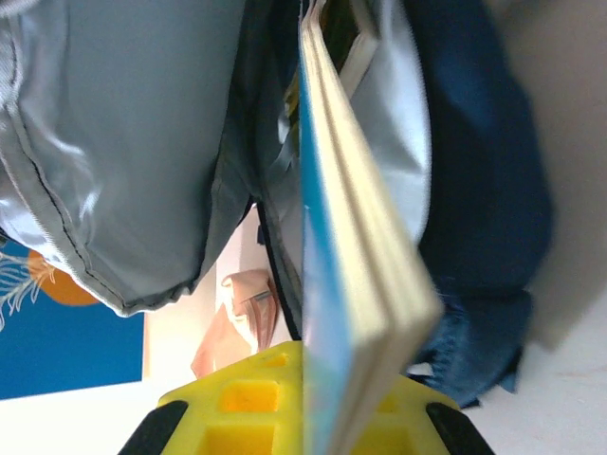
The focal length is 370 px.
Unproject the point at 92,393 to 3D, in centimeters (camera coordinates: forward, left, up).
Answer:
(64.3, 36.3, -29.4)

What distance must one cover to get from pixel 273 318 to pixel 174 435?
0.425 meters

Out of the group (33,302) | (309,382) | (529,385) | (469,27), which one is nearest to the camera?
(309,382)

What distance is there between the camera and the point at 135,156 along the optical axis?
0.672 feet

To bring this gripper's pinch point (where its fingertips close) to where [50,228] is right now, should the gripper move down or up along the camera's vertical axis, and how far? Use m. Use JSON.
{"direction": "up", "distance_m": 0.033}

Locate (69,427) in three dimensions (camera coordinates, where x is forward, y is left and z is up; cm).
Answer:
(62.0, 38.9, -33.9)

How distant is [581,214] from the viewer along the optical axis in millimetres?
181

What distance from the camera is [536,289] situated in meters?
0.198

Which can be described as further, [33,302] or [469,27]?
[33,302]

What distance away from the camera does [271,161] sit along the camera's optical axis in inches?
13.97

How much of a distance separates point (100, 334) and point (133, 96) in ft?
1.977

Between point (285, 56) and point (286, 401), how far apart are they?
32.6 centimetres

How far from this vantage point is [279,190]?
356mm

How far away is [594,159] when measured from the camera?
0.584 feet

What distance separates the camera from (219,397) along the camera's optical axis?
6.6 cm

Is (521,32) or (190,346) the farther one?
(190,346)

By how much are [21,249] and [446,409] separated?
752 millimetres

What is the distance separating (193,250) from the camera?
0.914 feet

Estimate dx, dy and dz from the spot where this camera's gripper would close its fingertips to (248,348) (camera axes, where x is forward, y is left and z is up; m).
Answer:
(0.401, 0.071, -0.129)

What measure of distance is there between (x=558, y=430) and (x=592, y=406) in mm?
23

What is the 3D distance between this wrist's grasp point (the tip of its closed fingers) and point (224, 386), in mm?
29

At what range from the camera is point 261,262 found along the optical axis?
53.7 centimetres

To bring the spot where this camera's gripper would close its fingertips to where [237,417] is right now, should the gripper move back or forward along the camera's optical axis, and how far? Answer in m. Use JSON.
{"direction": "back", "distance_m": 0.034}

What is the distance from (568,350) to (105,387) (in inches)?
27.92

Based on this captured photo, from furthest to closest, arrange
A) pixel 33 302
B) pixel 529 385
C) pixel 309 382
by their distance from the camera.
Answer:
pixel 33 302 → pixel 529 385 → pixel 309 382

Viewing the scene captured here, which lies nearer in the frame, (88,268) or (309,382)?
(309,382)

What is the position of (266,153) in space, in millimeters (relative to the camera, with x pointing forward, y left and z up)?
(363, 34, 71)
